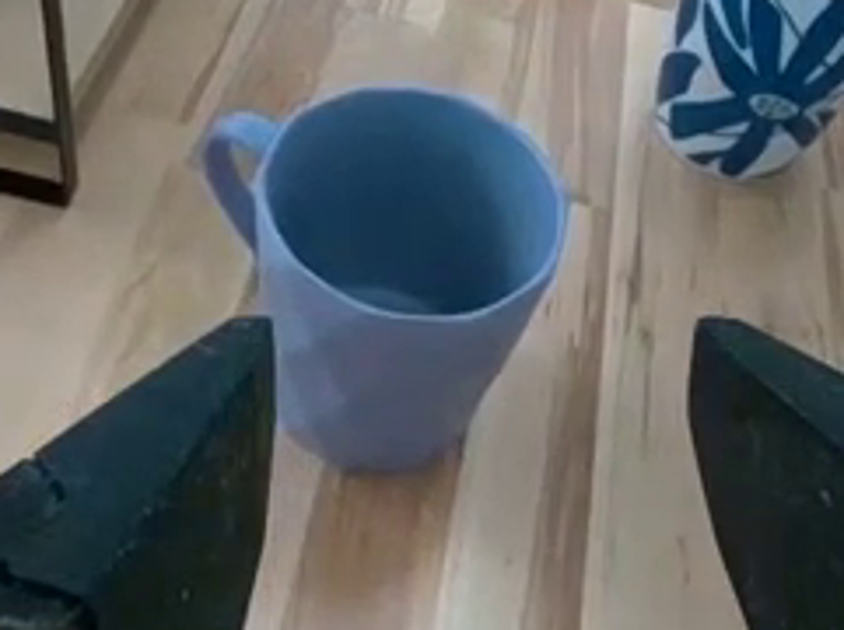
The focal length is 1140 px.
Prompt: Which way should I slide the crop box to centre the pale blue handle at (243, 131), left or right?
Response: Left

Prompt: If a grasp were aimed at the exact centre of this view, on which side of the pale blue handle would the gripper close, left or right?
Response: Right

